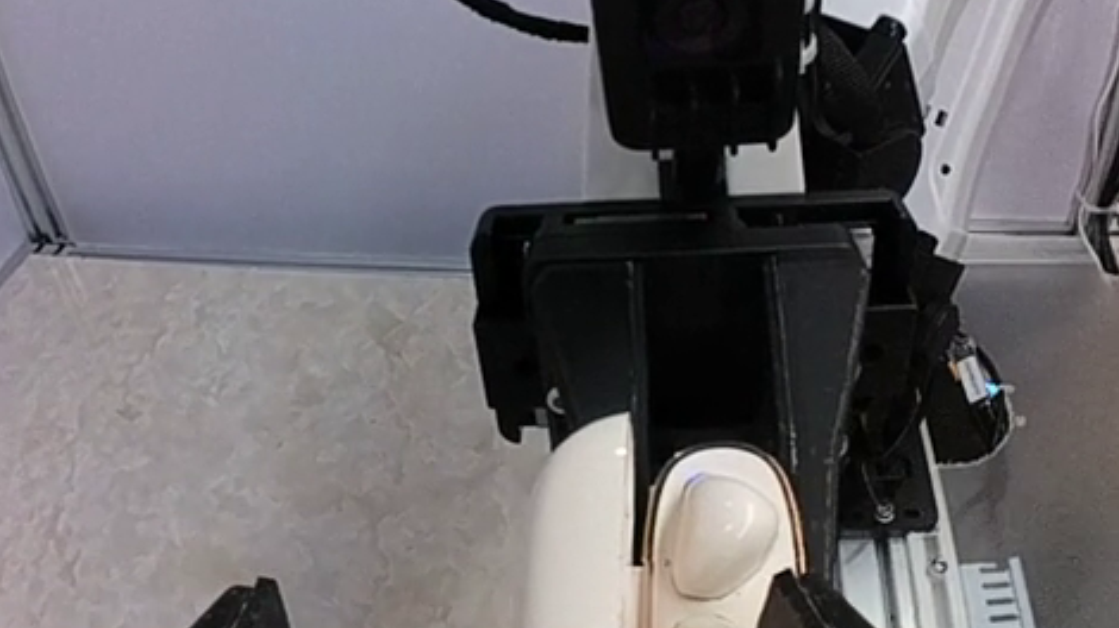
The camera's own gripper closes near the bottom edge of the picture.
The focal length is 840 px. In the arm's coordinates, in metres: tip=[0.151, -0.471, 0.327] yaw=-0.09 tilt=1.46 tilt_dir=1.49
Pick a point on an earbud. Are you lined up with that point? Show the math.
Earbud: pixel (724, 534)
Going straight down, the gripper lands at: (522, 625)
Error right in the image: about 0.028 m
Error up in the image: about 0.013 m
Image right, in the arm's axes = (cos(yaw), sin(yaw)) = (cos(-0.09), sin(-0.09)) = (0.996, -0.090)
Image up, in the arm's axes = (-sin(yaw), cos(yaw)) = (0.090, 0.996)
Move = error right * image right + error up * image up = 0.028 * (0.996, -0.090) + 0.013 * (0.090, 0.996) = (0.029, 0.010) m
Target = tip + move = (0.151, -0.471) + (0.029, 0.010) = (0.180, -0.461) m
Length of the move = sqrt(0.029^2 + 0.010^2) = 0.031 m
Lined up (within 0.02 m)? 0.031 >= 0.02, so no
